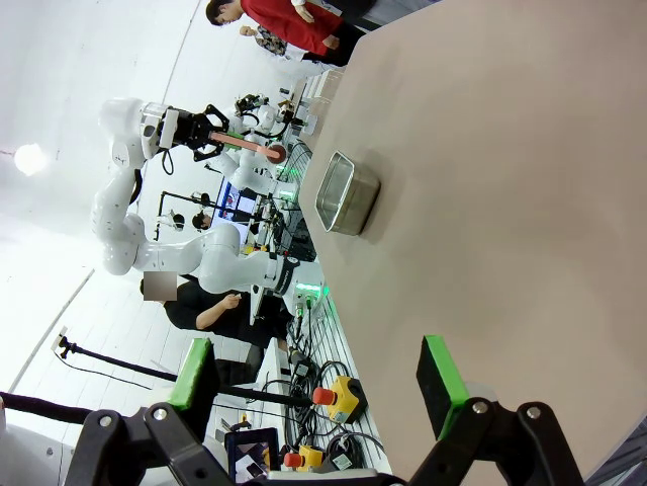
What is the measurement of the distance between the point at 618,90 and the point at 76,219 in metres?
5.33

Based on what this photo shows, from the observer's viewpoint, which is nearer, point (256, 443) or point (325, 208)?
point (325, 208)

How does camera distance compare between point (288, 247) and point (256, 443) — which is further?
point (288, 247)

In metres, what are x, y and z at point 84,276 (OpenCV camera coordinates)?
(-2.916, 0.330, 3.741)

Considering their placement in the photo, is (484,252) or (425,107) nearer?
(484,252)

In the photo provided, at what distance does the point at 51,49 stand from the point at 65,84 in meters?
0.62

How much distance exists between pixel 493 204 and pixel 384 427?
28.0 centimetres

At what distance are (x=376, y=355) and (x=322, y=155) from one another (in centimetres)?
73.8

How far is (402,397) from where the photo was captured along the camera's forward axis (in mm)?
381

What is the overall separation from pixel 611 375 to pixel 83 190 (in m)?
5.23

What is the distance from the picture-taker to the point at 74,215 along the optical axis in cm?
409.8

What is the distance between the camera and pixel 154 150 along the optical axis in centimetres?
70.7

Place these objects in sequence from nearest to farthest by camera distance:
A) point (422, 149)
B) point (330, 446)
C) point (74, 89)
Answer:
point (422, 149), point (330, 446), point (74, 89)

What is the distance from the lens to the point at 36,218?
3.90m

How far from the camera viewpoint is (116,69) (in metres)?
3.75

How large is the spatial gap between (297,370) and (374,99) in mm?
786

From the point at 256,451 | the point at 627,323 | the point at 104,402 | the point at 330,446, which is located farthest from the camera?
the point at 104,402

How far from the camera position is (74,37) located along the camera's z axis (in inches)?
134.07

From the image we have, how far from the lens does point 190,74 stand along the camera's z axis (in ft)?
13.63

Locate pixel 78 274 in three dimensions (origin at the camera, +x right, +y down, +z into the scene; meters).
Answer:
(-2.982, 0.305, 3.697)

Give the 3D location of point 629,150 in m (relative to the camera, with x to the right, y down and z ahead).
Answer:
(0.217, -0.071, 0.189)

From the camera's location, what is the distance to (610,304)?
187 millimetres

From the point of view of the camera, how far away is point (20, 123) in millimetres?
3468
